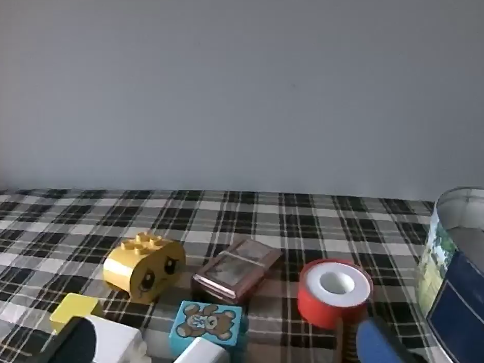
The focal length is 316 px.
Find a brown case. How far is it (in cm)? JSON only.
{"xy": [237, 275], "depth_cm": 24.1}
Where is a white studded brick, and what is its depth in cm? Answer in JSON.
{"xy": [116, 348], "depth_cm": 16.0}
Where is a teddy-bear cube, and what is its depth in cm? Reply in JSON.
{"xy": [206, 325], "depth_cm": 17.7}
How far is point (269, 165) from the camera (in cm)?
39.9
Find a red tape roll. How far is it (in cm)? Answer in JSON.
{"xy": [331, 298], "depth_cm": 20.6}
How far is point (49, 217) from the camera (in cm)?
36.7
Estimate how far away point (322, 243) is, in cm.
30.7
